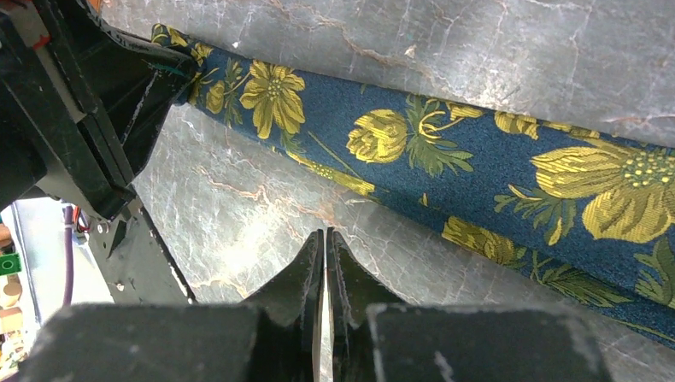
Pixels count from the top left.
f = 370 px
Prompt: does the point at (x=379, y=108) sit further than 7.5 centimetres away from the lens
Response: yes

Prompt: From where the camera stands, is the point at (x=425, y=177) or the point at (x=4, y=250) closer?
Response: point at (x=425, y=177)

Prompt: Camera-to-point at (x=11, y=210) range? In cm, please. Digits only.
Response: 55.5

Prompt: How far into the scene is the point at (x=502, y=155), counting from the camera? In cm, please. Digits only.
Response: 11.0

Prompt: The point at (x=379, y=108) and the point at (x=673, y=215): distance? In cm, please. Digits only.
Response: 8.8

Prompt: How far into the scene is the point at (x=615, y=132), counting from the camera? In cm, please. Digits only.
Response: 10.3

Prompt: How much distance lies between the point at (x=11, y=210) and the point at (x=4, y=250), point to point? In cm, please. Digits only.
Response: 8.8

